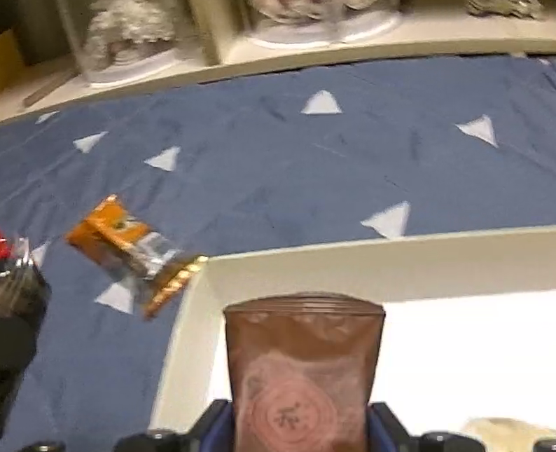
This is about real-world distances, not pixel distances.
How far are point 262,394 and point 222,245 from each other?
27.3 centimetres

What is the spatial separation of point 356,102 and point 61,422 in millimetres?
388

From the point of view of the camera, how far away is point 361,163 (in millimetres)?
442

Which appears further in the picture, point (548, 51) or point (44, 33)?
point (44, 33)

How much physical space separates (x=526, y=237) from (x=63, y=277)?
0.354m

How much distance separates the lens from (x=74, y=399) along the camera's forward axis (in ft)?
1.071

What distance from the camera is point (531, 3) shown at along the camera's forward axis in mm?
579

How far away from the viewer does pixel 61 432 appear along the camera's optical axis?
0.309m

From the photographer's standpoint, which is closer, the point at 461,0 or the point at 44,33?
the point at 461,0

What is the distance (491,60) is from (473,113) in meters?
0.112

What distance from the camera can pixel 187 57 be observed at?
65.0 cm

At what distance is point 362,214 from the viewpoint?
40.1 cm

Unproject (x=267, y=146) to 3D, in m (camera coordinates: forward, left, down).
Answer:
(0.483, 0.010, -0.075)

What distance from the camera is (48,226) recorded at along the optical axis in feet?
1.508

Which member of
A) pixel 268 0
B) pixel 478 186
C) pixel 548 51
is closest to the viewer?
pixel 478 186

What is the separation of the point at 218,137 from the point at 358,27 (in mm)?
237

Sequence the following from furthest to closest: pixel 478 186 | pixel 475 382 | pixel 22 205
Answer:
1. pixel 22 205
2. pixel 478 186
3. pixel 475 382

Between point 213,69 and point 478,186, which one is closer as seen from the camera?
point 478,186

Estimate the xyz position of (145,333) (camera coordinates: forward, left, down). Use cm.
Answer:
(35.9, 9.5, 7.5)

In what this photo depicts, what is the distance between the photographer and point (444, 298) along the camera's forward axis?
0.329 m

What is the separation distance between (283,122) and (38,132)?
31.8cm

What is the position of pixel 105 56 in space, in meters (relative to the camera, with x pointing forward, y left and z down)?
(0.646, 0.229, -0.230)

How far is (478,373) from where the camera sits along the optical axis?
0.282 metres
